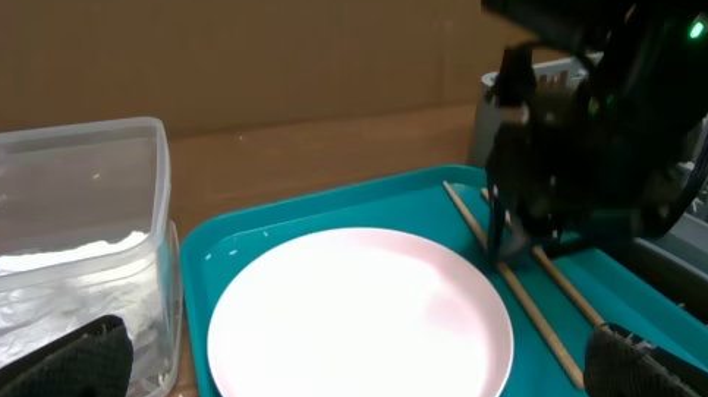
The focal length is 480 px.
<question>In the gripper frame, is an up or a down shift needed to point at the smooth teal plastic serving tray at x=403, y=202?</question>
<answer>You'd move down.</answer>
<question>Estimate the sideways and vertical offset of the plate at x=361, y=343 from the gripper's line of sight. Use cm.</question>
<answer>Roughly 0.1 centimeters right and 15.7 centimeters down.</answer>
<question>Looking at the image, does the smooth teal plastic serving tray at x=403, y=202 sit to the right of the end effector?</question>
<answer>yes</answer>
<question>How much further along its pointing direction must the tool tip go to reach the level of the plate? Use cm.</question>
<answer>Approx. 15.3 centimeters.</answer>
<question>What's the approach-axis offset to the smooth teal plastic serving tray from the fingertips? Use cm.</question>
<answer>Close to 32.3 centimeters.</answer>
